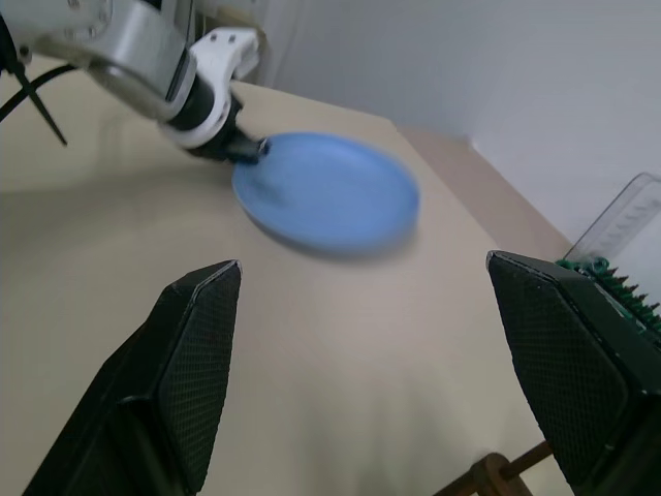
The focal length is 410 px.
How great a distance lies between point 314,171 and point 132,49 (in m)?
0.260

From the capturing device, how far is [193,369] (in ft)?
0.225

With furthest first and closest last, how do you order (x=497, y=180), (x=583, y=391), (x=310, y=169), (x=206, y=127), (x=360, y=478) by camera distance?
(x=497, y=180)
(x=310, y=169)
(x=206, y=127)
(x=360, y=478)
(x=583, y=391)

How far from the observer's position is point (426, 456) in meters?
0.264

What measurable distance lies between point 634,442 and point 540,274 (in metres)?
0.031

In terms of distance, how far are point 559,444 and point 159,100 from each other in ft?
0.990

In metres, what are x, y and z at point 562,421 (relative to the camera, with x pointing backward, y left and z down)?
(-0.071, -0.042, 0.030)

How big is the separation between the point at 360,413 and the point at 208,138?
24.8cm

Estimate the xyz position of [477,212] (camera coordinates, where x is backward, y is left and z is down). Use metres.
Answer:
(-0.601, -0.225, -0.053)

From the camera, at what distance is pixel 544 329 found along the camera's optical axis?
0.075 m

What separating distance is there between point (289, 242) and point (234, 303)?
0.935 feet

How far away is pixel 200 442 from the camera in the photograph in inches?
2.81

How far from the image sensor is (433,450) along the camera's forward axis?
0.884ft

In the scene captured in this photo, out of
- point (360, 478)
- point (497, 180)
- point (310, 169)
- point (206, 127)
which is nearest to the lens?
point (360, 478)

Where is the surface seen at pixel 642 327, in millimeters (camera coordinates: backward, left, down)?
(-480, -379, 94)

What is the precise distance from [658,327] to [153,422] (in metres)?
0.616

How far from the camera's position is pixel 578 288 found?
7.2 centimetres

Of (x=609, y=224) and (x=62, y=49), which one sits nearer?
(x=62, y=49)

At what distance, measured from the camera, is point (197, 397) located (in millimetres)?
70

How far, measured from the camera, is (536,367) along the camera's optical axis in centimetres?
7.9

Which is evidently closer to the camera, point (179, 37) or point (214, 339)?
point (214, 339)

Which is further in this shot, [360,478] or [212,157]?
[212,157]

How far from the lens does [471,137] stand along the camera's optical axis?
2.587 ft
